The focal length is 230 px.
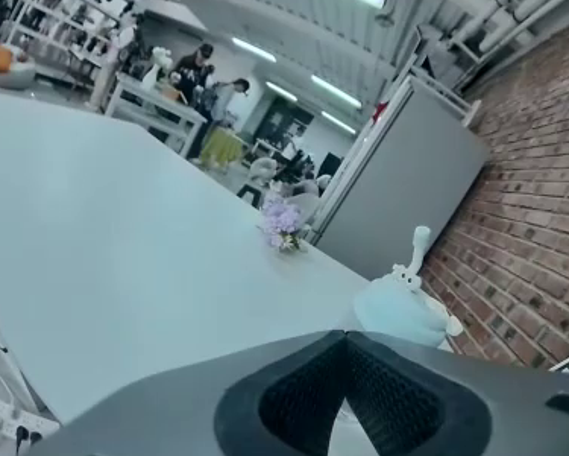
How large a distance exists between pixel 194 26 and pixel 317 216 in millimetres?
5649

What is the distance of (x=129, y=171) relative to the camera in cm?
46.6

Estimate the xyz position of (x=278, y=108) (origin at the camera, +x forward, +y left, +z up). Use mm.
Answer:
(4230, 192, 2317)

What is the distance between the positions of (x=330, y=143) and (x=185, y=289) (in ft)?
14.001

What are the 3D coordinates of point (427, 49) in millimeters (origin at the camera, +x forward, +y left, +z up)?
(1604, -1312, 1795)

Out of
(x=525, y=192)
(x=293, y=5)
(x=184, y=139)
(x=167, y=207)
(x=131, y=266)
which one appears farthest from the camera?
(x=293, y=5)

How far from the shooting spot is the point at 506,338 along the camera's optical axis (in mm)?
408

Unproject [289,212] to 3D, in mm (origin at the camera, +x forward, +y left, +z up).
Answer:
(491, -9, 34)

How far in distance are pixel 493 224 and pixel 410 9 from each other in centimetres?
247.1

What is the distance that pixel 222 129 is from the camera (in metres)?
3.286

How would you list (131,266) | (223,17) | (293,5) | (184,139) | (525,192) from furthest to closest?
(223,17), (293,5), (184,139), (525,192), (131,266)

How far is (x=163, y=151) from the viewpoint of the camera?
2.282 ft

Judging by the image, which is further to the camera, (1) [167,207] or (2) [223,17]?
(2) [223,17]

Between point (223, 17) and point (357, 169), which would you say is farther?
point (223, 17)

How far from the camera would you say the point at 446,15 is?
1320 millimetres

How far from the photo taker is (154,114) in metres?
2.004

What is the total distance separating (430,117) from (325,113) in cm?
360.0

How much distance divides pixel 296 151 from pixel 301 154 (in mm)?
122

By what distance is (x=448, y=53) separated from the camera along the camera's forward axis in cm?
143.6

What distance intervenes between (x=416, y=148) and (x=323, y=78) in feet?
12.960

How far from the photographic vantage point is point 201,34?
4.125 m

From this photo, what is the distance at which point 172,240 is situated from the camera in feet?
1.173
